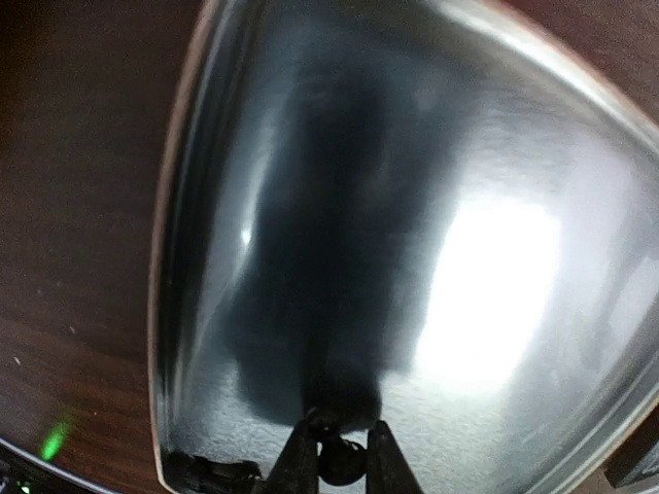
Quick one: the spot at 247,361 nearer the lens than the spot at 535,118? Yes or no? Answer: No
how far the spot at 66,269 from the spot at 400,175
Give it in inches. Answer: 3.7 inches
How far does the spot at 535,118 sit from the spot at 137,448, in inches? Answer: 6.9 inches
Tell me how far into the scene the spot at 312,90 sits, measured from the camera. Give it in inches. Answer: 2.4 inches
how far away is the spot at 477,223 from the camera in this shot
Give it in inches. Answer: 2.8 inches
